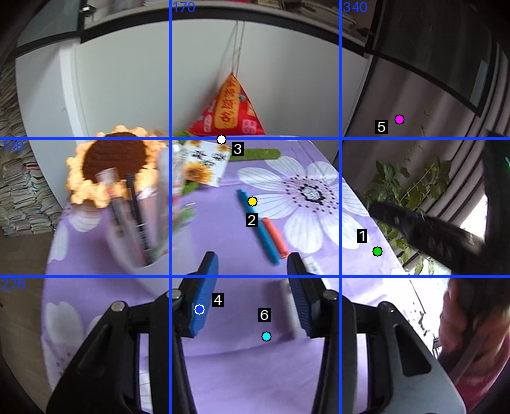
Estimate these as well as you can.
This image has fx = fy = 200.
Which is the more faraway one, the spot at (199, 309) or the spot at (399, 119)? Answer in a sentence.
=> The spot at (399, 119), it's more distant.
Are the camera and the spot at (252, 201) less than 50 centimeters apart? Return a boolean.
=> true
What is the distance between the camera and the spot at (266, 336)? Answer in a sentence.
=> Its depth is about 18.4 centimeters.
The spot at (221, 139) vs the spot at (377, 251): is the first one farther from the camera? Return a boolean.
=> true
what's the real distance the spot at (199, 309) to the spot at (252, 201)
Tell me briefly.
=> Just about 25.1 centimeters.
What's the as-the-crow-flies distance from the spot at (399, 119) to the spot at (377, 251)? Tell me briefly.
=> Around 61.9 centimeters, point to point.
